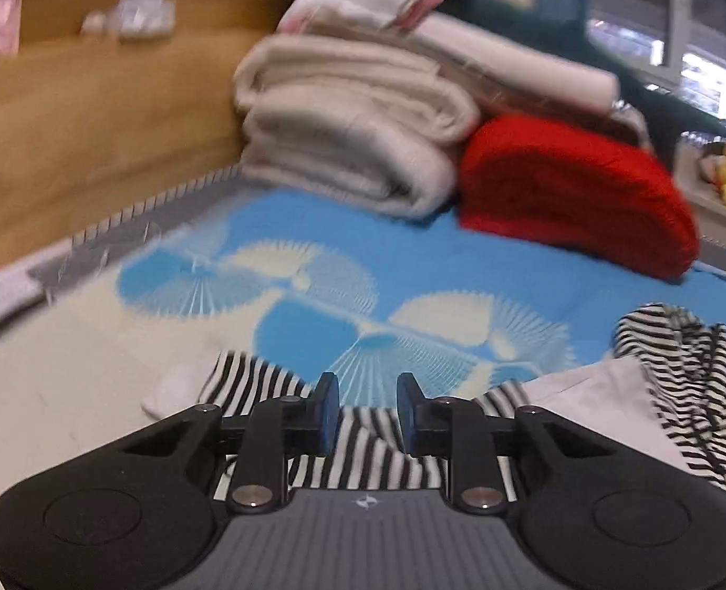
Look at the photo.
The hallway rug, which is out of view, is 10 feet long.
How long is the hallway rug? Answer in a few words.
10 feet
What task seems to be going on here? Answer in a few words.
Handling clothes on a bed
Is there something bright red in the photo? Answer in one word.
Yes
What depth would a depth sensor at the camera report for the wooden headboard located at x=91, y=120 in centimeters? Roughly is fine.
59cm
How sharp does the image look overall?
It looks soft and slightly blurry, especially in the background.
